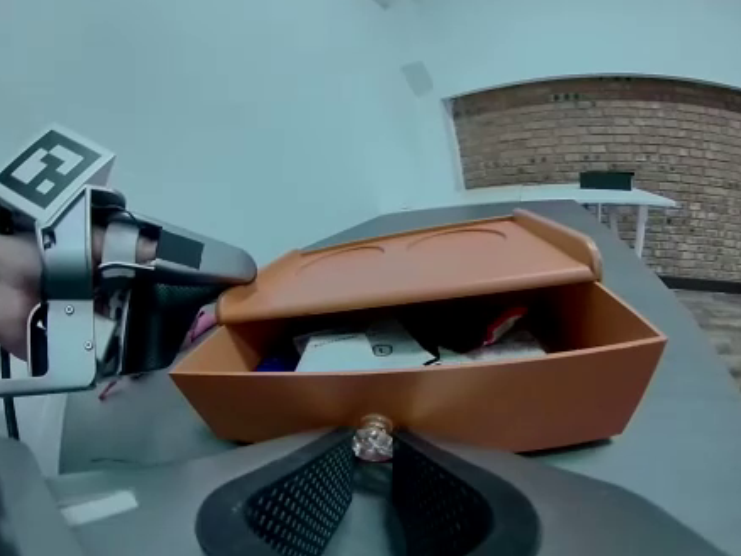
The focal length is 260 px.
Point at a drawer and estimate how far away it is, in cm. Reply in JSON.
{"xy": [532, 387], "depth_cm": 7.7}
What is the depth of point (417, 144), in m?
1.345
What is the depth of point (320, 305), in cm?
14.7
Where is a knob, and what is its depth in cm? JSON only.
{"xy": [373, 435], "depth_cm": 8.5}
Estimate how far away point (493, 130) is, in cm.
135.0
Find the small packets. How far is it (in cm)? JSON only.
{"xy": [356, 345], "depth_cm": 14.0}
